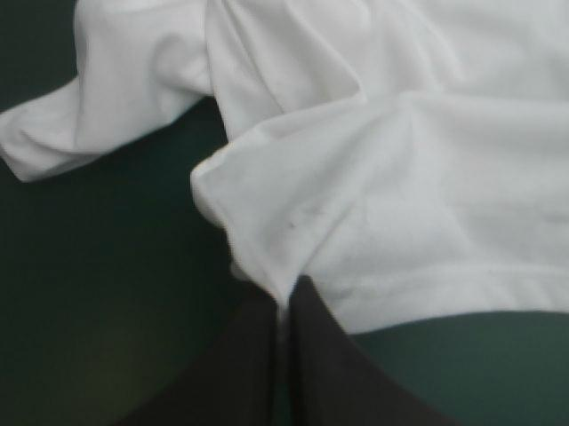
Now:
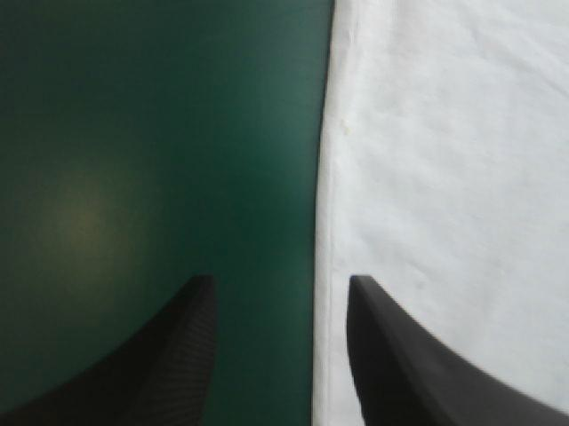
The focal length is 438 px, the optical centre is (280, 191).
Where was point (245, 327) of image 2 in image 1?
out of view
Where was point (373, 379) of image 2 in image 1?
on the gripper
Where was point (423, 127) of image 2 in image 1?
out of view
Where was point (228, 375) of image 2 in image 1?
out of view
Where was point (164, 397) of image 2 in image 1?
on the gripper
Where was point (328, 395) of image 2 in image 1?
out of view
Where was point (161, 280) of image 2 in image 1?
out of view
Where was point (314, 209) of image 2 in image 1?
out of view
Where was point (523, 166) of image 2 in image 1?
out of view
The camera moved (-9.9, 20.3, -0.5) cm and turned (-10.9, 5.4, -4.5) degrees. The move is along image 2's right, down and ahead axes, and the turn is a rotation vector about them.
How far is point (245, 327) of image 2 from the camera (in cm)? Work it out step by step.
Same point in image 1: out of view, so can't triangulate
Depth ≈ 24.6 cm
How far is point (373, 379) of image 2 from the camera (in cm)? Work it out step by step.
Same point in image 1: it moves with the camera, so can't triangulate
Depth ≈ 9.4 cm
